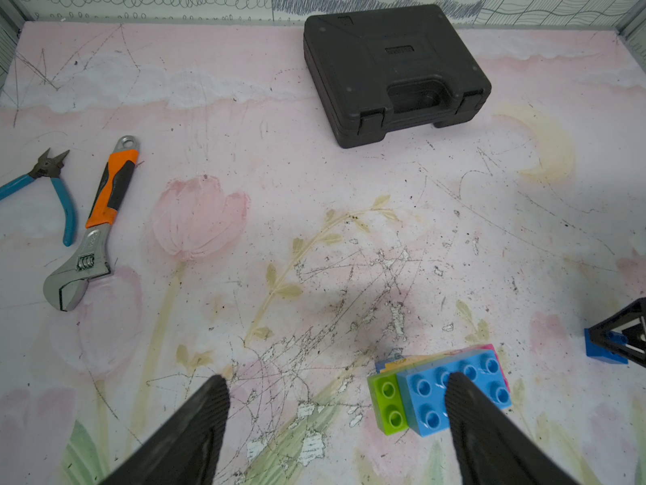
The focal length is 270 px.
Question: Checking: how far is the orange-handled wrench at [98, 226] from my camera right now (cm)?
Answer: ~31 centimetres

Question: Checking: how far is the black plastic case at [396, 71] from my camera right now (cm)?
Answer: ~36 centimetres

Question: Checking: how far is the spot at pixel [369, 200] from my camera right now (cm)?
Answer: ~36 centimetres

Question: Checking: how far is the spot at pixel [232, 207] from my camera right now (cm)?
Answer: ~34 centimetres

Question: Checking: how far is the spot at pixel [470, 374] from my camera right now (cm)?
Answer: ~17 centimetres

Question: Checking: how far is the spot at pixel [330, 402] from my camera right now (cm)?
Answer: ~28 centimetres

